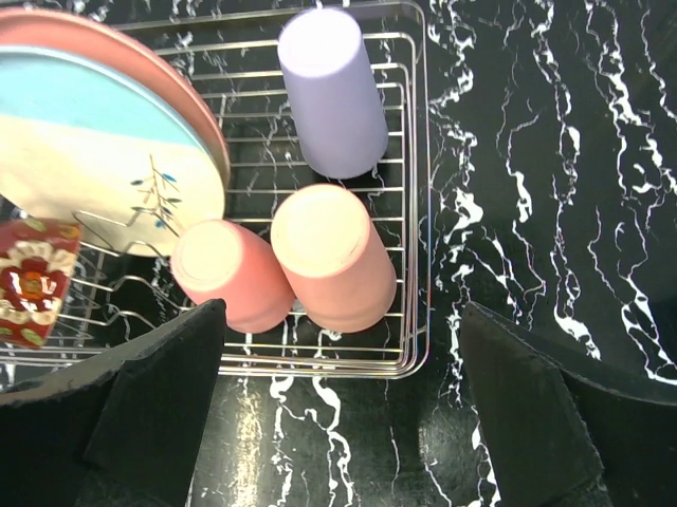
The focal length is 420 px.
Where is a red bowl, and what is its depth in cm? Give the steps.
Location: (38, 247)
Opposite edges: (40, 219), (40, 346)
Size in pixels = 346 - 219 = 127 px
Real size ≈ 10.4 cm
Depth = focal length · real size / size in pixels = 420 · 10.4 / 127 = 34.4 cm
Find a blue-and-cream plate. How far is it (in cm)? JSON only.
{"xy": [92, 143], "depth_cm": 31.3}
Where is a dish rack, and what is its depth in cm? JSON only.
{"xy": [123, 295], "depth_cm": 42.5}
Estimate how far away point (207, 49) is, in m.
0.50
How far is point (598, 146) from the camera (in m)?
0.40
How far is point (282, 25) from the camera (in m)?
0.50
